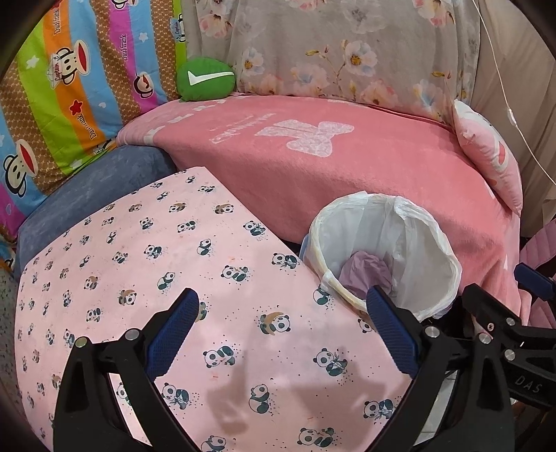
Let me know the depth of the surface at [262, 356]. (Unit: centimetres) Around 20.0 cm
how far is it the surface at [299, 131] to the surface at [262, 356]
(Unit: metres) Around 0.524 m
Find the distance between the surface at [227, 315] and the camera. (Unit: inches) Around 9.2 in
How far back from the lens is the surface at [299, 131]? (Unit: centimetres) Around 53.6 cm
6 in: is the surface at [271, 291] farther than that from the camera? Yes
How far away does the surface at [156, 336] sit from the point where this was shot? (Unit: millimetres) Around 66 mm
